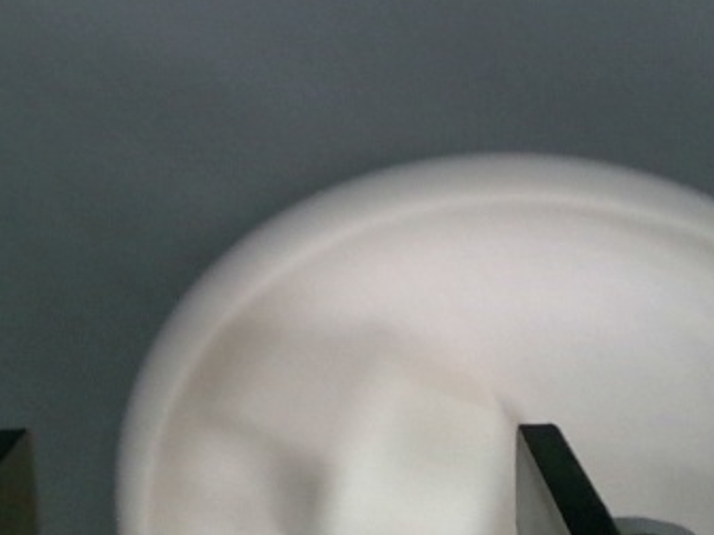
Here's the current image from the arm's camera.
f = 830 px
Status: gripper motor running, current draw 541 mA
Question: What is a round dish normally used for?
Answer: Holding or serving food

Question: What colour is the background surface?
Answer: Dark bluish grey

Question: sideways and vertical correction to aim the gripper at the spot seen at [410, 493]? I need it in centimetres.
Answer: right 3.2 cm / down 3.3 cm

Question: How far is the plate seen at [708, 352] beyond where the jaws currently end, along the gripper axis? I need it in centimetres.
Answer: ~4.0 cm

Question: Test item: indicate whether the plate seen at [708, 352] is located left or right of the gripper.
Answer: right

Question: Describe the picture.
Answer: A blurry close-up shows a round white dish with a pale object in it on a dark grey surface, with gripper fingers at the lower edges.

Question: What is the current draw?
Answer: 541 mA

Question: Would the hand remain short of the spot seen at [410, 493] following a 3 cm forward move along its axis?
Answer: yep

